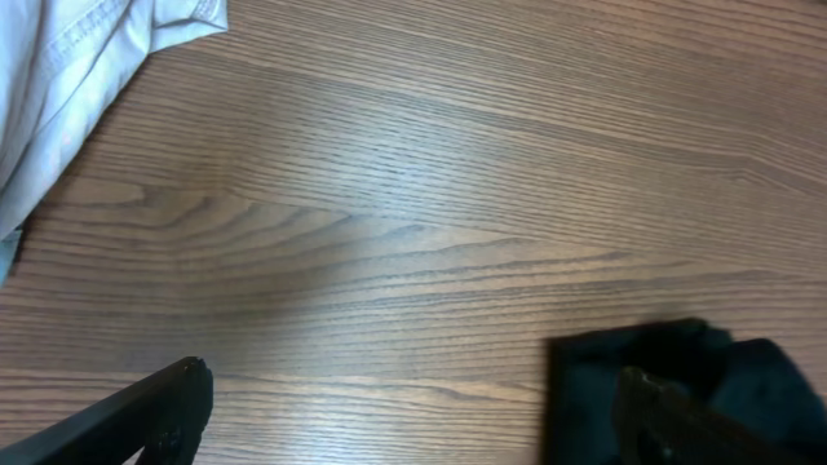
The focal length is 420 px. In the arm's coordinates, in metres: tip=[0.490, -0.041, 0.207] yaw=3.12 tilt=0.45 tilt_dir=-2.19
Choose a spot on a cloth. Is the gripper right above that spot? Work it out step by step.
Cloth: pixel (75, 43)
Where the gripper would land: (334, 255)
Offset right in the picture ≈ -0.127 m
Offset up in the picture ≈ 0.114 m
Picture right, in the arm's axes = (cos(yaw), sin(yaw)) = (cos(3.12), sin(3.12)) = (-1.000, 0.022)
Picture up, in the arm's axes = (-sin(yaw), cos(yaw)) = (-0.022, -1.000)
Move = offset right × picture right + offset up × picture up = -0.127 × (-1.000, 0.022) + 0.114 × (-0.022, -1.000) = (0.124, -0.117) m
Target = tip + move = (0.490, -0.041) + (0.124, -0.117) = (0.614, -0.158) m
Distance to move = √(0.124² + (-0.117)²) = 0.170 m
Lined up (within 0.02 m)? 0.170 ≥ 0.02, so no
